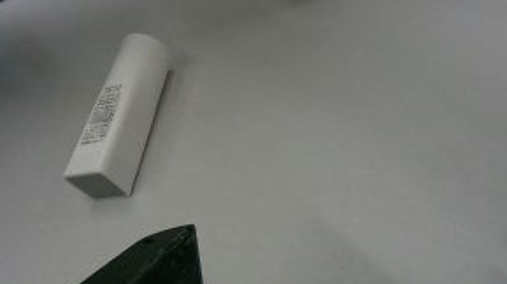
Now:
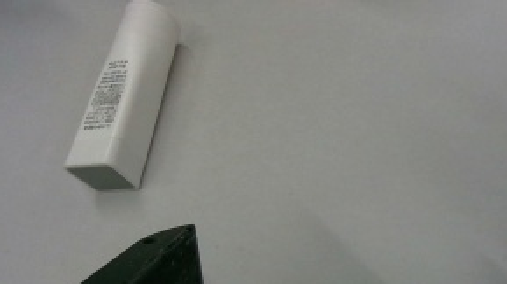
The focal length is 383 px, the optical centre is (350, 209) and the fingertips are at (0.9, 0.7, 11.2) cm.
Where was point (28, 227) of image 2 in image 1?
[33, 233]
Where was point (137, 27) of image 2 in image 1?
[131, 56]
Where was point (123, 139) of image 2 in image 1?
[115, 151]
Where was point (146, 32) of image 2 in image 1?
[138, 60]
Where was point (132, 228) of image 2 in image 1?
[125, 232]
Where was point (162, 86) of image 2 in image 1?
[153, 106]
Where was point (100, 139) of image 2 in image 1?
[95, 152]
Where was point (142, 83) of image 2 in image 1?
[133, 103]
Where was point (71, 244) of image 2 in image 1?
[68, 246]
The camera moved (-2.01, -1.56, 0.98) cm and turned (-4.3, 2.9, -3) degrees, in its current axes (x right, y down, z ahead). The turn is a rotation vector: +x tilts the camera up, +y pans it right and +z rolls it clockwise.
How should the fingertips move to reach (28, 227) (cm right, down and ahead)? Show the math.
Match in image 1: (33, 233)
Lens distortion: small
Corrected for the turn = (33, 233) rotated by (4.3, -2.9, 3) degrees = (-1, 187)
Shift in y = 187 - 227 = -40 px
Pixels from centre = 187 - 209 = -22 px
Depth = (focal length * move down - pixels from centre * move ahead) / shift = (383 * (-1.56) - (-22) * 0.98) / (-40) = (-597.48 - (-21.56)) / (-40) = -575.92 / (-40) = 14.4 cm
Right of the camera = (x - centre x) * depth / focal length = (28 - 350) * 14.4 / 383 = -12.1 cm
Down from the camera = (y - centre y) * depth / focal length = (227 - 209) * 14.4 / 383 = 0.7 cm
From the fingertips = (right, down, depth) - fingertips = (-12.1, 0.7, 14.4) - (0.9, 0.7, 11.2) = (-13.0, 0.0, 3.2) cm
Would closing now pinch that exact spot? no
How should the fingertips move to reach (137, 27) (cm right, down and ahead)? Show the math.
Match in image 1: (131, 56)
Lens distortion: small
Corrected for the turn = (131, 56) rotated by (4.3, -2.9, 3) degrees = (106, 3)
Shift in x = 106 - 137 = -31 px
Pixels from centre = 106 - 350 = -244 px
Depth = (focal length * move right - pixels from centre * move ahead) / shift = (383 * (-2.01) - (-244) * 0.98) / (-31) = (-769.83 - (-239.12)) / (-31) = -530.71 / (-31) = 17.1 cm
Right of the camera ~ -9.6 cm
Down from the camera ~ -8.3 cm
From the fingertips = (right, down, depth) - fingertips = (-9.6, -8.3, 17.1) - (0.9, 0.7, 11.2) = (-10.5, -9.0, 5.9) cm
Would closing now pinch that exact spot? no
